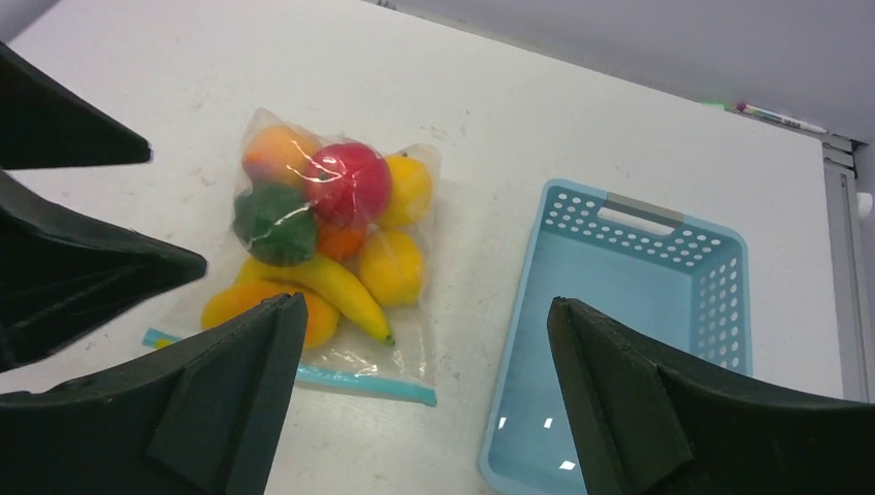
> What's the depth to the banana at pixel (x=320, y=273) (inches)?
Roughly 16.2 inches.
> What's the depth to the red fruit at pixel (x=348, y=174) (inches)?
Roughly 14.7 inches.
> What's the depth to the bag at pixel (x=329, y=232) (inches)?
Roughly 15.5 inches.
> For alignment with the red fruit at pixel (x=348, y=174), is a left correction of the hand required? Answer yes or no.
yes
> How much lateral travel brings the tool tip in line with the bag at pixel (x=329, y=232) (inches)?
Probably 3.5 inches left.
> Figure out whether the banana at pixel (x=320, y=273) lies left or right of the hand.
For the banana at pixel (x=320, y=273), it's left.
